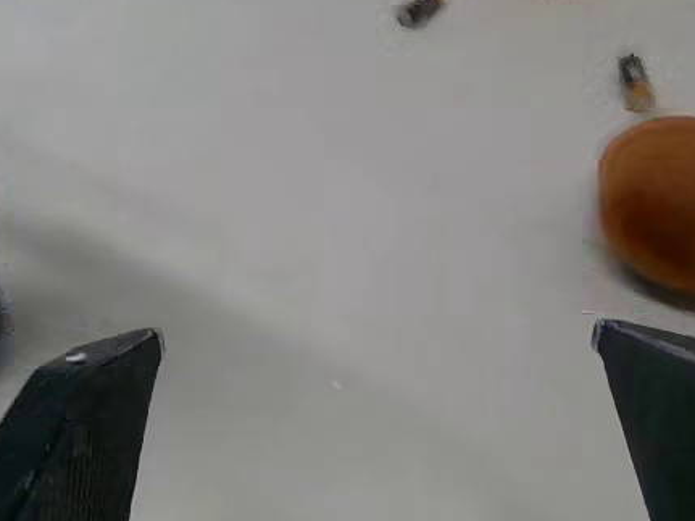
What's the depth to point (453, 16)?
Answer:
50.7 cm
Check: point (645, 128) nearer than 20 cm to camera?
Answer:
No
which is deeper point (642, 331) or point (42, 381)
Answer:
Point (642, 331)
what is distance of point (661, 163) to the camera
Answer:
28.0 cm
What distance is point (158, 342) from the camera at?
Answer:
10.2 cm
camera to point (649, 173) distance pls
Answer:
27.9 cm
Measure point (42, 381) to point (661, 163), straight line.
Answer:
27.4 cm
